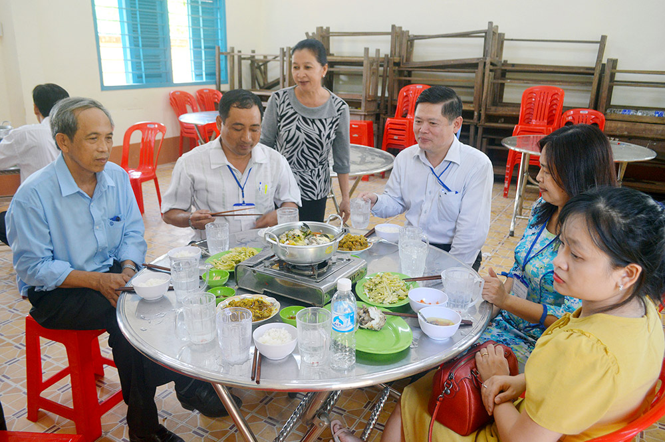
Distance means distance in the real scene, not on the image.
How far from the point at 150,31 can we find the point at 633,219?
24.2 feet

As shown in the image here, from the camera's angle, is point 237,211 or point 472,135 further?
point 472,135

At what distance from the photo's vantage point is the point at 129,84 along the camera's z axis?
6.74 meters

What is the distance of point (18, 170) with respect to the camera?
336cm

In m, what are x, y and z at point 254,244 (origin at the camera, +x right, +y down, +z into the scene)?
(-0.36, 0.11, 2.13)

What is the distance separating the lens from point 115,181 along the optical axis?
213 cm

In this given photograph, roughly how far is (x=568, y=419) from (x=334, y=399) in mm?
1110

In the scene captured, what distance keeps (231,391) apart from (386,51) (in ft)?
22.3

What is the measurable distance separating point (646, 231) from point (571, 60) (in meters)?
6.45

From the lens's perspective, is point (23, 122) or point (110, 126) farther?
point (23, 122)

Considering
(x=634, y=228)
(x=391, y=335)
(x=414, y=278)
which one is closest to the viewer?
(x=634, y=228)

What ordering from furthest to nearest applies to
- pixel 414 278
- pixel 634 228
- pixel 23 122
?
pixel 23 122 > pixel 414 278 > pixel 634 228

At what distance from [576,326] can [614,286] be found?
0.14 meters

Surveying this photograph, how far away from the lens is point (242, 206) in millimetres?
2393

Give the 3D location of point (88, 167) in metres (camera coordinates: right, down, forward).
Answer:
(-1.03, -0.22, 1.94)

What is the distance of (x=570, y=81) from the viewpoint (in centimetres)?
644

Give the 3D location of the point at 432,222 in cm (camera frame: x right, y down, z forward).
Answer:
(55, 1, 254)

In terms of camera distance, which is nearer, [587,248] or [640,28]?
[587,248]

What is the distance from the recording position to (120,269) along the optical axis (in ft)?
7.06

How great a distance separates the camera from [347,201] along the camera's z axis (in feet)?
10.1

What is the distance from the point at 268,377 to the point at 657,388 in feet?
3.57

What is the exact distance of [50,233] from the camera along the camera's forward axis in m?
1.90

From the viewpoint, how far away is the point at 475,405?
1353 millimetres
